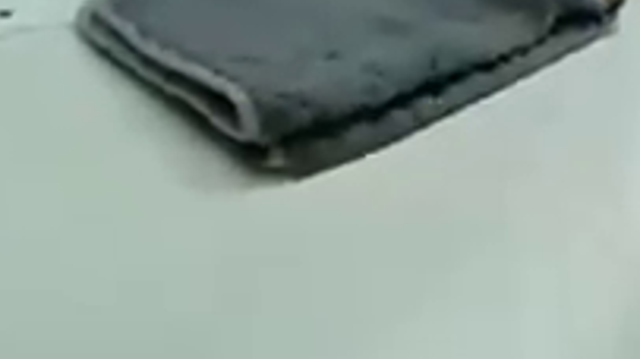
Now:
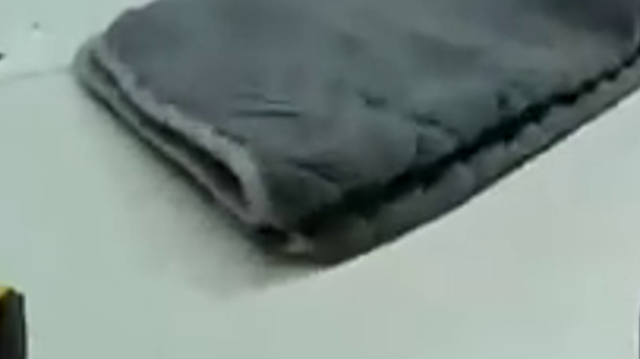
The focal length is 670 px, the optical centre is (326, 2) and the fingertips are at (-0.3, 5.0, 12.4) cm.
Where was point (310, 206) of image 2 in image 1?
[289, 127]
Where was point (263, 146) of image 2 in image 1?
[250, 82]
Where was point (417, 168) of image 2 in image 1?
[367, 107]
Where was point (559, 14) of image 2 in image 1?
out of view
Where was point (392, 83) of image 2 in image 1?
[346, 43]
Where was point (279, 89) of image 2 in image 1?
[258, 42]
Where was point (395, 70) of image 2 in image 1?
[349, 34]
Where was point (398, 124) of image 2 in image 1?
[353, 73]
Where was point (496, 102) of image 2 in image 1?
[428, 64]
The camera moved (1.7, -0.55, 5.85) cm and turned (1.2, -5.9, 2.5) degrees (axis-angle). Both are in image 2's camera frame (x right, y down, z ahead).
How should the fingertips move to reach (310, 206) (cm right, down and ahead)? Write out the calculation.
In image 1: (289, 127)
Lens distortion: small
Corrected for the turn = (289, 127) rotated by (-1.2, 5.9, -2.5) degrees = (364, 142)
Shift in y = 142 − 206 = -64 px
Pixels from centre = 142 − 2 = 140 px
Depth = (focal length × move down − pixels from centre × move ahead) / shift = (670 × (-0.55) − 140 × 5.85) / (-64) = (-368.5 − 819) / (-64) = -1187.5 / (-64) = 18.6 cm
Right of the camera ≈ -0.5 cm
Down from the camera ≈ 5.9 cm
From the fingertips = (right, down, depth) − fingertips = (-0.5, 5.9, 18.6) − (-0.3, 5.0, 12.4) = (-0.2, 0.9, 6.2) cm
If I closed now, would that point be between the fingertips? no
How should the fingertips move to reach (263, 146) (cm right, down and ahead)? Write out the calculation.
In image 1: (250, 82)
Lens distortion: small
Corrected for the turn = (250, 82) rotated by (-1.2, 5.9, -2.5) degrees = (323, 97)
Shift in x = 323 − 263 = 60 px
Pixels from centre = 323 − 326 = -3 px
Depth = (focal length × move right − pixels from centre × move ahead) / shift = (670 × 1.7 − (-3) × 5.85) / 60 = (1139 − (-17.55)) / 60 = 1156.55 / 60 = 19.3 cm
Right of the camera = (x − centre x) × depth / focal length = (263 − 326) × 19.3 / 670 = -1.8 cm
Down from the camera = (y − centre y) × depth / focal length = (146 − 2) × 19.3 / 670 = 4.1 cm
From the fingertips = (right, down, depth) − fingertips = (-1.8, 4.1, 19.3) − (-0.3, 5.0, 12.4) = (-1.5, -0.9, 6.9) cm
If I closed now, would that point be between the fingertips? no
